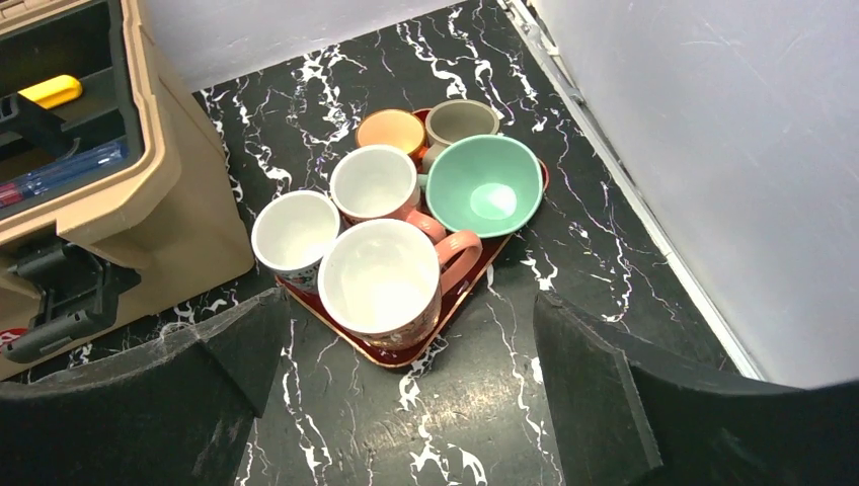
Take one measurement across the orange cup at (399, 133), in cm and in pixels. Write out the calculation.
Real span ≈ 6.7 cm
Edges: (361, 121), (427, 143)
Span in the image = √((427 - 361)² + (143 - 121)²) = 70 px
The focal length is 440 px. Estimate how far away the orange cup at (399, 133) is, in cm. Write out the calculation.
Depth = focal length · real span / span in the image = 440 · 6.7 / 70 = 42.1 cm
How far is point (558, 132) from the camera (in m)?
0.453
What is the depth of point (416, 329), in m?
0.294
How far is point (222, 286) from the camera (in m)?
0.420
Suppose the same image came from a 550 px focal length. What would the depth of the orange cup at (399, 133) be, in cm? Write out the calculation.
Depth = focal length · real span / span in the image = 550 · 6.7 / 70 = 52.6 cm
